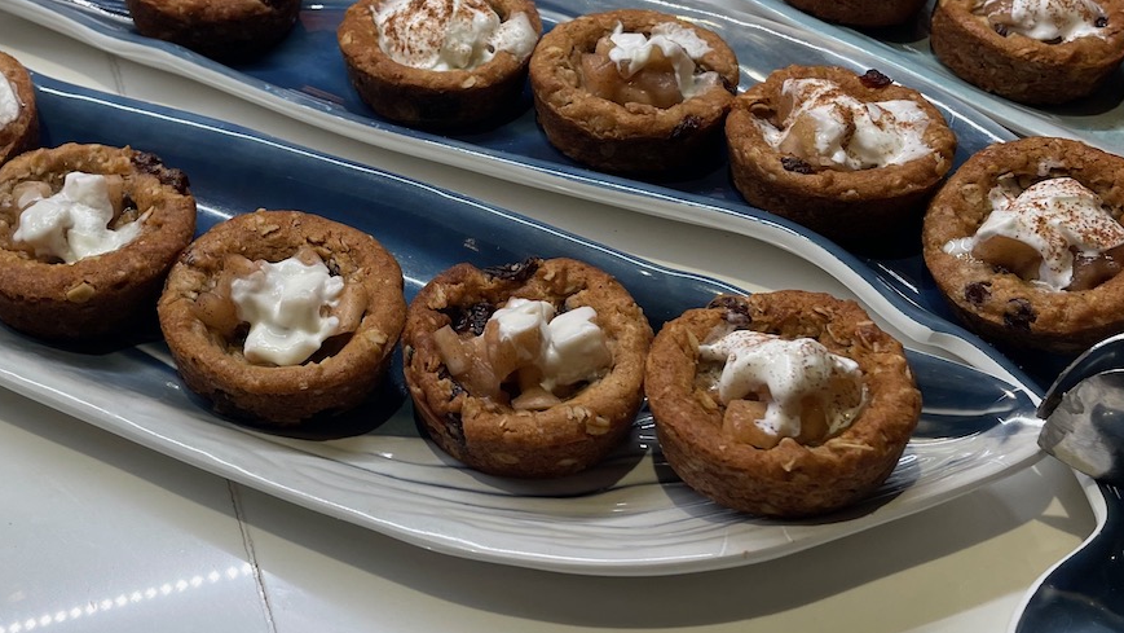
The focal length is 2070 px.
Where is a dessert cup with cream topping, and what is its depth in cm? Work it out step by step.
Pixel: (781, 401)
Edge pixels: (646, 385), (917, 420)
Size in pixels = √((917 - 646)² + (420 - 385)²) = 273 px
True size ≈ 6.5 cm
Depth = focal length · true size / size in pixels = 2070 · 6.5 / 273 = 49.3 cm
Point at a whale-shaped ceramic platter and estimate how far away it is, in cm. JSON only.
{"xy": [375, 202], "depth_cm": 57.8}
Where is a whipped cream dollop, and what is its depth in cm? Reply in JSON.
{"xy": [1045, 231], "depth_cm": 53.2}
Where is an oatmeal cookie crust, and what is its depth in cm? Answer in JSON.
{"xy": [1035, 300], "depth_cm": 52.4}
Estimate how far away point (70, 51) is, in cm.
66.6
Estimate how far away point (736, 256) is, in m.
0.585
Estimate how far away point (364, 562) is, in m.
0.510
